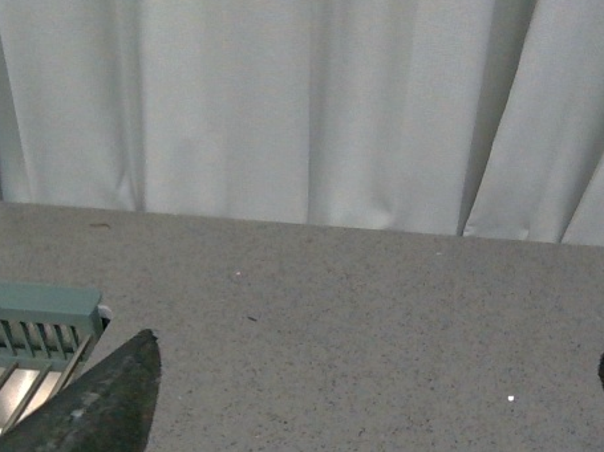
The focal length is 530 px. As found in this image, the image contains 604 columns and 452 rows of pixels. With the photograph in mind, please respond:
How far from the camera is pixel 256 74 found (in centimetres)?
58.0

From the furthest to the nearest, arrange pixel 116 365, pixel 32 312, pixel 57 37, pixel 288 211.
1. pixel 288 211
2. pixel 57 37
3. pixel 32 312
4. pixel 116 365

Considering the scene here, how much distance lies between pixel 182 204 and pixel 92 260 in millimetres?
136

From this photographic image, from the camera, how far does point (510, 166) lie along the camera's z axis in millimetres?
602

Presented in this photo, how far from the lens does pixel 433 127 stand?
1.930ft

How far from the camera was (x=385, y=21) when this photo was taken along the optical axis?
54.6cm

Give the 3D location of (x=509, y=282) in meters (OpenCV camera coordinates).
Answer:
(0.233, 0.064, 0.583)

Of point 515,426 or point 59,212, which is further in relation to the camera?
point 59,212

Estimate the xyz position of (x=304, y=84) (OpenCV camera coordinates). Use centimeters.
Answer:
(0.3, -15.2, 57.9)

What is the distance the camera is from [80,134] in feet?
2.109

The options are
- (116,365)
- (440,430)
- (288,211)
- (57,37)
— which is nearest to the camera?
(116,365)

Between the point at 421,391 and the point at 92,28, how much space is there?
499 mm

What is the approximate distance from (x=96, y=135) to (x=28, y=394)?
0.313 metres

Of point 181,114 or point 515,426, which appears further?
point 181,114

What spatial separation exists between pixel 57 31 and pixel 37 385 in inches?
14.31

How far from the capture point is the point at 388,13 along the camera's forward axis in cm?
54.1

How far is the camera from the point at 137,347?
0.298 ft

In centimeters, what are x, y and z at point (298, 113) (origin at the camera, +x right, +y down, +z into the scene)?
(-0.4, -12.5, 59.7)

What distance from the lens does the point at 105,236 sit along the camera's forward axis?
63.9 centimetres

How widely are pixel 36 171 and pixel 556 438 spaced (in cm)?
63.0

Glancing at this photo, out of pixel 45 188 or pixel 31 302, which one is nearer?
pixel 31 302

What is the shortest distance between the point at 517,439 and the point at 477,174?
12.75 inches

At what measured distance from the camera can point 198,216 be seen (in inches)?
26.84
